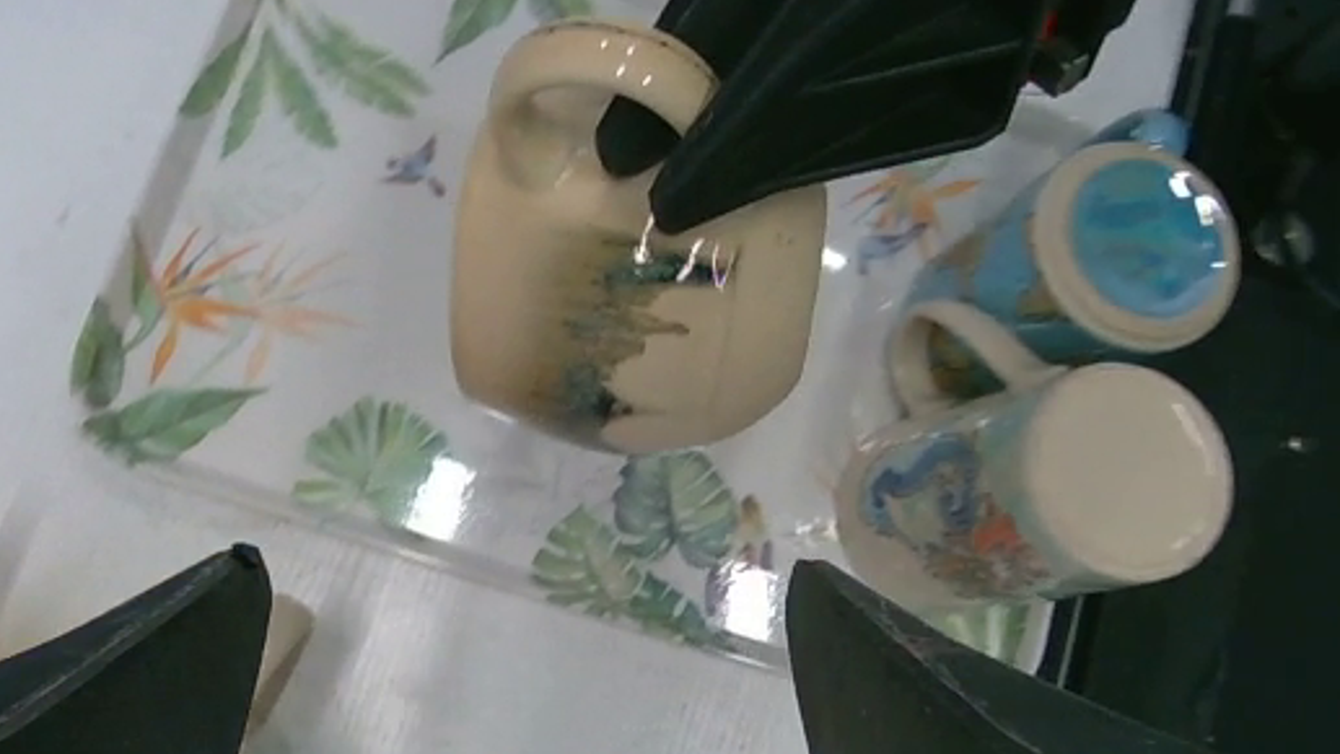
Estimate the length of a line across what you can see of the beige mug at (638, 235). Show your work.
Real size: about 10.0 cm
Edge pixels: (605, 448), (670, 36)
Size in the image = sqrt((670 - 605)^2 + (448 - 36)^2) = 417 px
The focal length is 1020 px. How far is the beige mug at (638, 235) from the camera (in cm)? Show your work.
Distance from the camera = focal length * real size / size in the image = 1020 * 10.0 / 417 = 24.5 cm
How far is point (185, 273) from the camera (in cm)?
46.5
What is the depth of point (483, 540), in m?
0.452
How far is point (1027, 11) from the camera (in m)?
0.196
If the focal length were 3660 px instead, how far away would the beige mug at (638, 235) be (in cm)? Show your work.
Distance from the camera = focal length * real size / size in the image = 3660 * 10.0 / 417 = 87.8 cm
